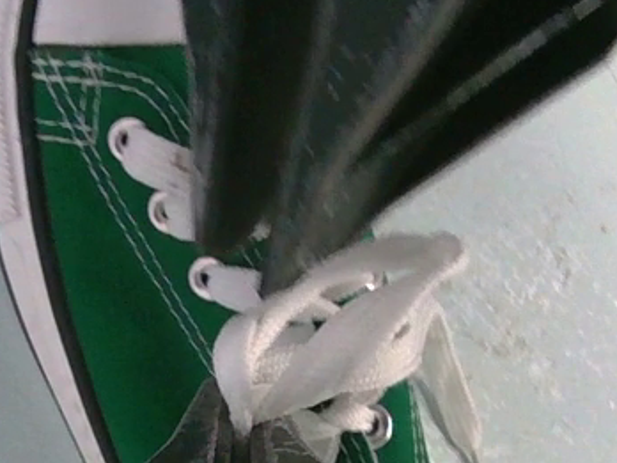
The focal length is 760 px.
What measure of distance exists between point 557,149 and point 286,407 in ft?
0.665

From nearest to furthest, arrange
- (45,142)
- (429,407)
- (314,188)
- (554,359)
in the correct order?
(314,188) → (45,142) → (429,407) → (554,359)

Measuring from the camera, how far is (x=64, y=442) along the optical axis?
18.7 centimetres

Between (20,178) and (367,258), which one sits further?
(20,178)

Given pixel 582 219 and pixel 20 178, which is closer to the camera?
pixel 20 178

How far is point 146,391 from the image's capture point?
168 millimetres

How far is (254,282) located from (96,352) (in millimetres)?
40

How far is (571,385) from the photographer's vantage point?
0.287 m

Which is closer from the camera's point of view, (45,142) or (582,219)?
(45,142)

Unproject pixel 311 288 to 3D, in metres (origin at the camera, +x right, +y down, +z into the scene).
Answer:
(0.000, 0.010, 0.134)

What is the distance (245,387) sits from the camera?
121mm

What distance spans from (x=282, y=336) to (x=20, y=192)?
2.84 inches

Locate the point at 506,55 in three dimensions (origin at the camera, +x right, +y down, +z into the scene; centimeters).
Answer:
(3.0, -2.7, 12.3)

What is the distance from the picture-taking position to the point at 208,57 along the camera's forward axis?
12.1 cm

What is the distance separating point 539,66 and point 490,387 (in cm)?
15.4

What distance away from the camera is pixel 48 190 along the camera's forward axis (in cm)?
16.4

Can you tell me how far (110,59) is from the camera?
16.3 cm

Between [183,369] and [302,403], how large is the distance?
0.056 meters

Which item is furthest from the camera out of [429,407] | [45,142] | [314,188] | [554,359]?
[554,359]

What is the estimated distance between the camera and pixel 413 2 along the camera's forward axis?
9.3cm

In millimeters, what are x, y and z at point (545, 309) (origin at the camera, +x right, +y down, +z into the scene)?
(86, 29, 282)

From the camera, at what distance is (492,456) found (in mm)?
263

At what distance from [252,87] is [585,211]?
0.207m
